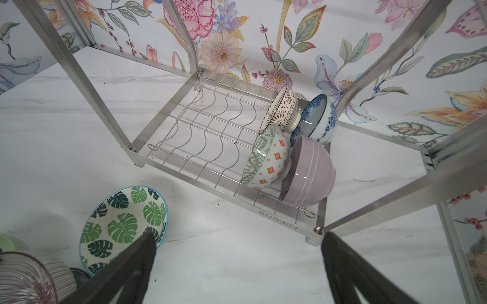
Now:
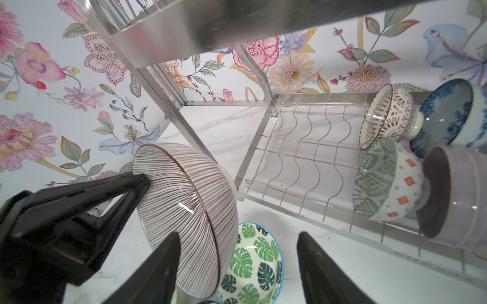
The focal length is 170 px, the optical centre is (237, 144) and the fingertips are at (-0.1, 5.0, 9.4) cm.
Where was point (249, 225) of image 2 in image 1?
[141, 188]
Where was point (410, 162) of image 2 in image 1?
[281, 142]
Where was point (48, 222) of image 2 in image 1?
out of view
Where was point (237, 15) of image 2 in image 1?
out of view
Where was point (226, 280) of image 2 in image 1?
[99, 246]
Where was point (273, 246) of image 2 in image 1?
[162, 209]
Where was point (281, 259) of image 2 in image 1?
[167, 220]
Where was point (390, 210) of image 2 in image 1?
[262, 178]
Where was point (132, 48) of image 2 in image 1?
out of view
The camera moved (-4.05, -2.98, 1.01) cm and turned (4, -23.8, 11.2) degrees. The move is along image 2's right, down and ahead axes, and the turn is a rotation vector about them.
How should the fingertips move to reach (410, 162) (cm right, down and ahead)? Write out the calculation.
In image 1: (281, 142)
Lens distortion: small
With the camera's turn undone = (281, 142) rotated by (-4, 23.8, -11.2) degrees = (370, 136)
Disparity in x = 370 − 410 = -40 px
Pixels from centre = 370 − 237 = 133 px
Depth = (focal length × move right − pixels from centre × move ahead) / disparity = (170 × (-4.05) − 133 × 1.01) / (-40) = (-688.5 − 134.33) / (-40) = -822.83 / (-40) = 20.6 cm
Right of the camera ≈ 21.0 cm
Down from the camera ≈ 2.0 cm
Offset = (right, down, depth) − fingertips = (21.0, 2.0, 20.6) − (-0.1, 5.0, 9.4) = (21.1, -3.0, 11.2) cm
Between the fingers? no
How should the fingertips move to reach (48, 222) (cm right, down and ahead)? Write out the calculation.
In image 1: out of view, so can't triangulate
Depth ≈ 11.6 cm
Right of the camera ≈ -12.9 cm
Down from the camera ≈ 5.0 cm
Offset = (right, down, depth) − fingertips = (-12.9, 5.0, 11.6) − (-0.1, 5.0, 9.4) = (-12.8, 0.0, 2.2) cm
Between the fingers? no
